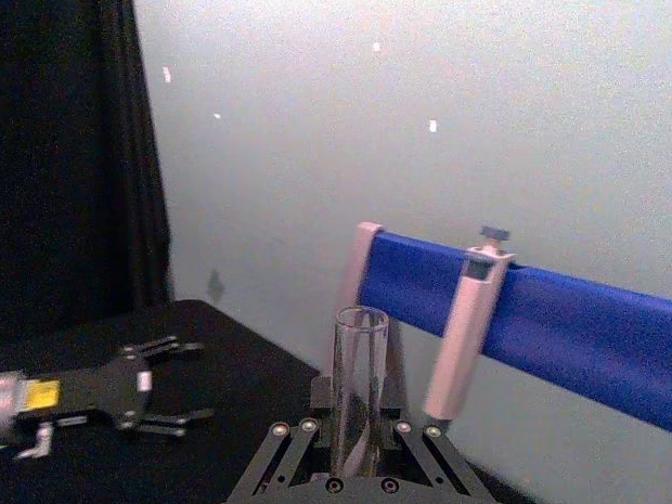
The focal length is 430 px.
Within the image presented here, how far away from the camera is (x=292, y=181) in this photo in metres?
0.631

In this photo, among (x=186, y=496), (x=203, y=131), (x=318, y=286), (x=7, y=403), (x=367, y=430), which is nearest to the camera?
(x=367, y=430)

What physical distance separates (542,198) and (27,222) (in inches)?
35.65

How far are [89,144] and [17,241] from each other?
0.776 feet

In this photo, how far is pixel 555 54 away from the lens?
350mm

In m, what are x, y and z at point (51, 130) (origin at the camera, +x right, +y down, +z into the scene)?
(-0.557, -0.238, 0.826)

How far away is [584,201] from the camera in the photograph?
13.95 inches

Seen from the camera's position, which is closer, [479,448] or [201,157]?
[479,448]

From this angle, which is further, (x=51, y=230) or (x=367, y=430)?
(x=51, y=230)

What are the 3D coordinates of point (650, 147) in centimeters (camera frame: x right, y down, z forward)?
(23.3, -7.7, 31.5)

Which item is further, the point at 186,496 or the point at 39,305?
the point at 39,305

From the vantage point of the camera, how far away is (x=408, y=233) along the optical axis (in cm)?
49.6

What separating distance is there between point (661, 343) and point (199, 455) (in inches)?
17.66

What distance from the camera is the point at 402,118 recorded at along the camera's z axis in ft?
1.542

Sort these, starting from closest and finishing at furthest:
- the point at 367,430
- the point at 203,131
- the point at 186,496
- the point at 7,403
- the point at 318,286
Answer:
the point at 367,430
the point at 7,403
the point at 186,496
the point at 318,286
the point at 203,131

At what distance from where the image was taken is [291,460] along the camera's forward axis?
0.390 ft

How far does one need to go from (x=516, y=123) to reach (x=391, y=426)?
33.1cm

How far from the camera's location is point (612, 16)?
318 millimetres

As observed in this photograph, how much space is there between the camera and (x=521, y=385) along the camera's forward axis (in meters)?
0.423

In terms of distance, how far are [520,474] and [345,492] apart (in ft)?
1.418

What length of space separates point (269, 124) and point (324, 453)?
1.899 ft

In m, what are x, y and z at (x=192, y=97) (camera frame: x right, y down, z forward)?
(-0.266, -0.288, 0.788)

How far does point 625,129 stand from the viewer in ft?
1.064
